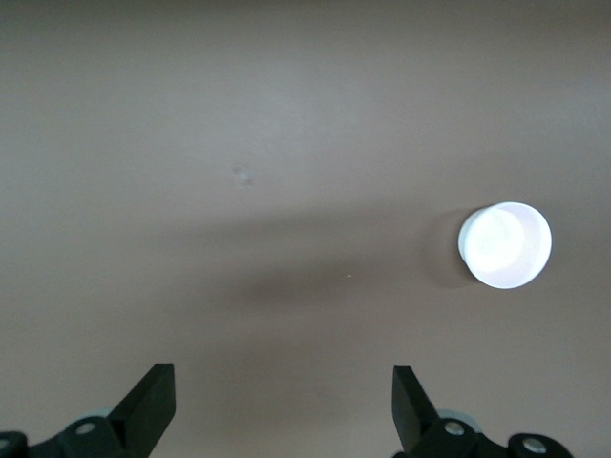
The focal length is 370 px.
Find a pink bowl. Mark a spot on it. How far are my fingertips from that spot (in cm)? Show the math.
Where the fingertips would meet: at (285, 372), depth ≈ 16.4 cm
Pink bowl: at (505, 244), depth ≈ 53.7 cm
Ahead = object depth − fingertip depth = 53.7 − 16.4 = 37.3 cm
Right of the fingertips ≈ 29.8 cm
Down from the fingertips ≈ -4.5 cm
Total distance = √(ahead² + right² + down²) = √(37.3² + 29.8² + (-4.5)²) = 48.0 cm
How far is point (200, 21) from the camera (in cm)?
46.8
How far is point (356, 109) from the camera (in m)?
0.499
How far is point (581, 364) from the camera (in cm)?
59.0
